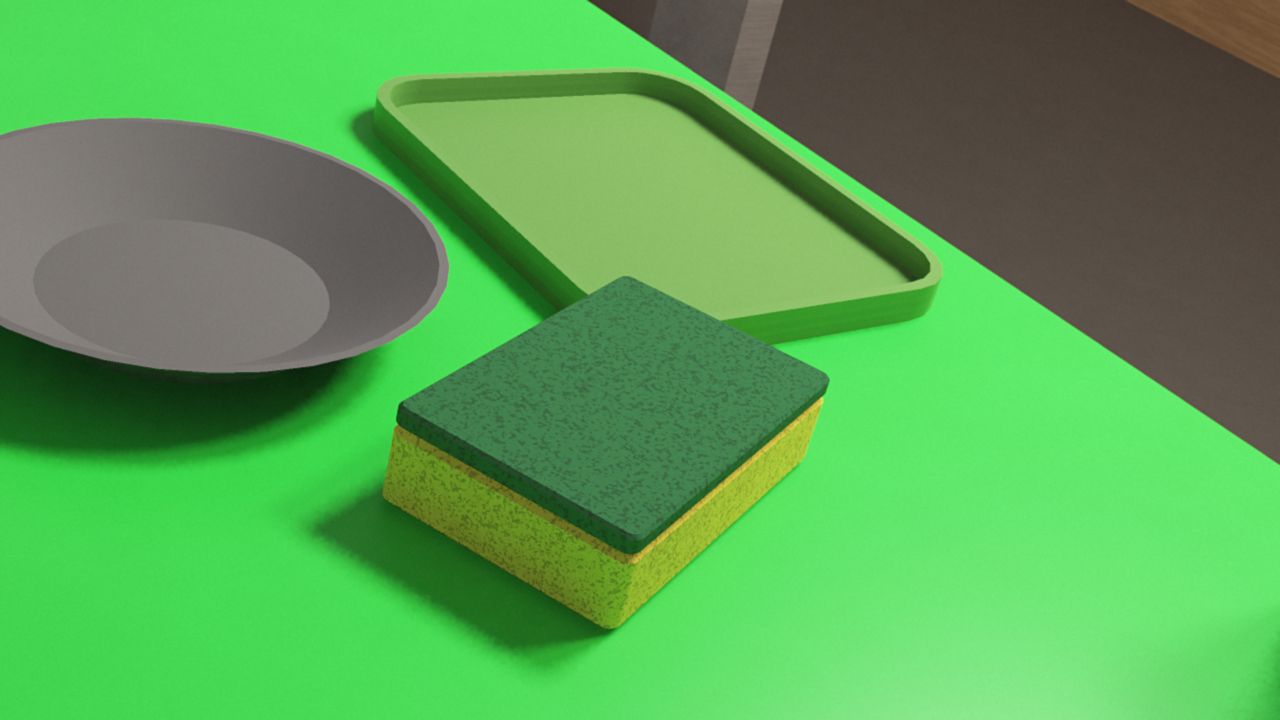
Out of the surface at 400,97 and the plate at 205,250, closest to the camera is the plate at 205,250.
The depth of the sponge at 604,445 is 394 millimeters.
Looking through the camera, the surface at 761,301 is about 540 millimeters away.
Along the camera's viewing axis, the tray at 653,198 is 591 millimeters out.
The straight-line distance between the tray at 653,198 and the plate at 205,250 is 177 millimeters.
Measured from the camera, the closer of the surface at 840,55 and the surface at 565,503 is the surface at 565,503.
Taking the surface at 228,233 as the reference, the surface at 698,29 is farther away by 1533 millimeters.
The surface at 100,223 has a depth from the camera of 481 millimeters.
